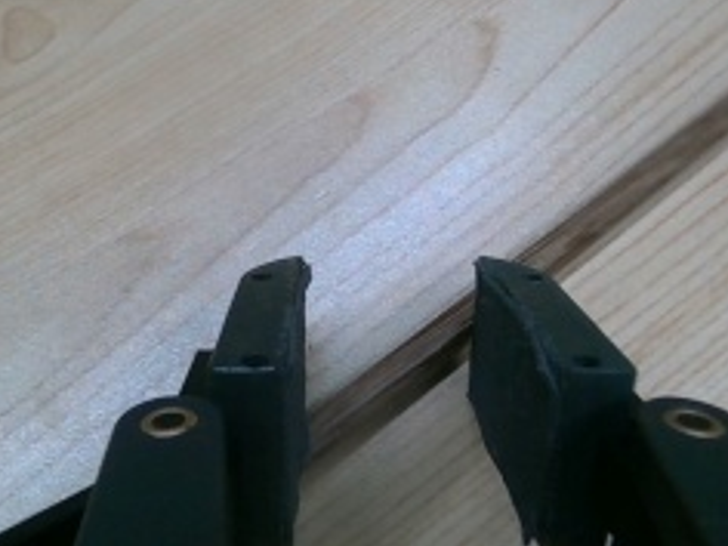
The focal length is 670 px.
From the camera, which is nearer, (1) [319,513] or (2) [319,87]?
(1) [319,513]

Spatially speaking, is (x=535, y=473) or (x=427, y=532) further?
(x=427, y=532)

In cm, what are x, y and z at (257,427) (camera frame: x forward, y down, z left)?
(7.0, 1.6, 1.1)

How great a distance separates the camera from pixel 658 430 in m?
0.069

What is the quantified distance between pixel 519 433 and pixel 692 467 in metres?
0.021

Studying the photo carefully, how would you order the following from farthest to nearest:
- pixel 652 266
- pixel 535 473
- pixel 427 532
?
pixel 652 266 → pixel 427 532 → pixel 535 473

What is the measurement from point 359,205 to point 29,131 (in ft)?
0.219

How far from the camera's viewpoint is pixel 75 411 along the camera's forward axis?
106mm

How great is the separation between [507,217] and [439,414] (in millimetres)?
39

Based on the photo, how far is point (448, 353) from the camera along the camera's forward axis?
114 mm

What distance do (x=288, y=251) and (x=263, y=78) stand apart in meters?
0.039

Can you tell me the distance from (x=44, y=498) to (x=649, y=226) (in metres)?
0.113

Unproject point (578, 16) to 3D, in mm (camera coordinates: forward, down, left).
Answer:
(145, -54, -45)

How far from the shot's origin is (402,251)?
12.1cm

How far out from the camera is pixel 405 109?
0.438 feet

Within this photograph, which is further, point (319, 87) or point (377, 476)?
point (319, 87)

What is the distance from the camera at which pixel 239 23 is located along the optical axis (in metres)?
0.141

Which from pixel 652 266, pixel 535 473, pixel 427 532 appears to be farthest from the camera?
pixel 652 266

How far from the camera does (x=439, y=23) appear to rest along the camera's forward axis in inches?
5.63

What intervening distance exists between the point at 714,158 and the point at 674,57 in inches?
0.98

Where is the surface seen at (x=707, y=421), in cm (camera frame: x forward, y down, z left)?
(7.1, 1.5, -3.5)

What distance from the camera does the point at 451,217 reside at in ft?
0.407

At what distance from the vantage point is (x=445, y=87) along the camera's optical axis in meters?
0.136
